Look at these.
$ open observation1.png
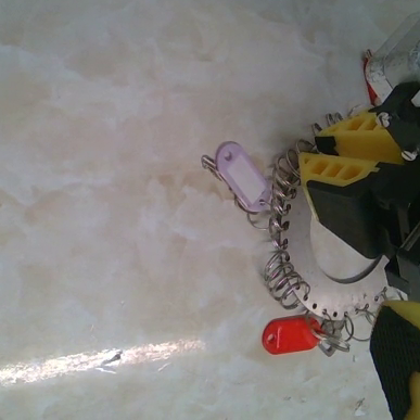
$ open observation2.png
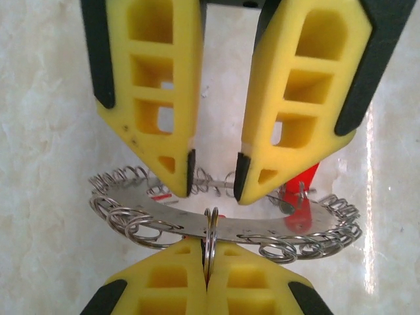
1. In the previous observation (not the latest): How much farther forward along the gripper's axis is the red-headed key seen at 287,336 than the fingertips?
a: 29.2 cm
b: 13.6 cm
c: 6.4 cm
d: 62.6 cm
b
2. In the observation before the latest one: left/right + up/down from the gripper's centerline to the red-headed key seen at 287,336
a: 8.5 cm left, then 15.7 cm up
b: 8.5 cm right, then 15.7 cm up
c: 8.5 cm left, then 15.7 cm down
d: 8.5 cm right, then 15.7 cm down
d
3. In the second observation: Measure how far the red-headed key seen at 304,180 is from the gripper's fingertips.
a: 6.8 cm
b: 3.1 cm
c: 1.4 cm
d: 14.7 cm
d
